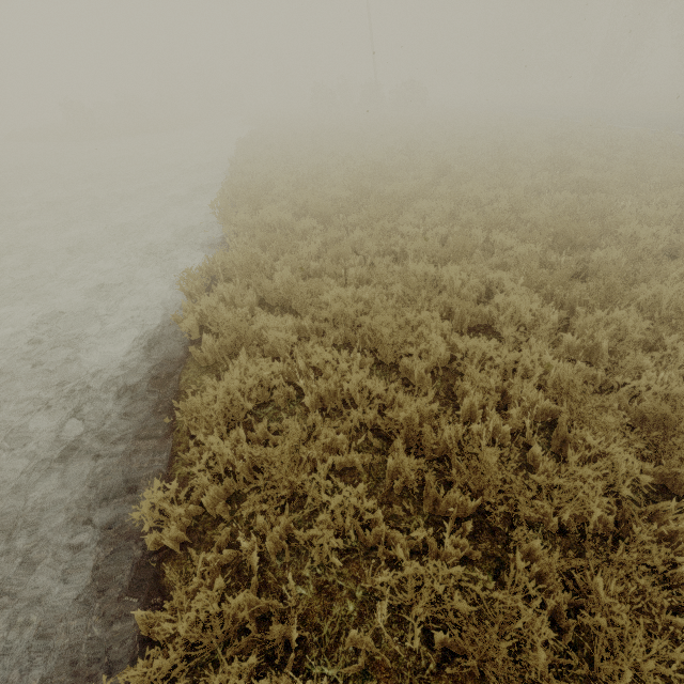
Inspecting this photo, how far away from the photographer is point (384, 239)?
678cm

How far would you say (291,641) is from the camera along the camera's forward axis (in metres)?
2.20

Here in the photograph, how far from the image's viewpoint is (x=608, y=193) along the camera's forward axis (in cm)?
851

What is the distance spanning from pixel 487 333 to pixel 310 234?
4.50 m

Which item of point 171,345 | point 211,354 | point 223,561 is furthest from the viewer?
point 171,345

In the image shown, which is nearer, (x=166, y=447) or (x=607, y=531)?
(x=607, y=531)

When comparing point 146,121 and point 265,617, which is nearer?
point 265,617

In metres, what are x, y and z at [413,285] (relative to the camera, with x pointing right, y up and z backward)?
(1.14, 0.90, -5.47)

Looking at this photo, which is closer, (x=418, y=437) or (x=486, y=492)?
(x=486, y=492)

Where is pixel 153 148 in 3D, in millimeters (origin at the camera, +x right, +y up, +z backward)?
(-13151, 13524, -23844)

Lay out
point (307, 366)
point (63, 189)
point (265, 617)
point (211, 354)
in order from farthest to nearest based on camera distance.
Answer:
point (63, 189) > point (211, 354) > point (307, 366) > point (265, 617)

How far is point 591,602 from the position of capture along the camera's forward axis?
2123mm

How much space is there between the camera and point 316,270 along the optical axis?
645 cm

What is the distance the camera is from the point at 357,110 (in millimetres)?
33281

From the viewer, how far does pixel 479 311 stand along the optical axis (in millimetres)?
4836

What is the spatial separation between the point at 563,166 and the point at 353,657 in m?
13.6

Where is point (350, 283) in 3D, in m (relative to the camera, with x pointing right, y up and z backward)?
(0.13, 0.98, -5.75)

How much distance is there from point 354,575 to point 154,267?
7415mm

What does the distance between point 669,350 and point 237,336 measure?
525 cm

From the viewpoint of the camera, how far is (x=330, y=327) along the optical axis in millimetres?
4902

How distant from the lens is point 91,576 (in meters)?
2.72

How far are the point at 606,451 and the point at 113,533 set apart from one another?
4238 millimetres
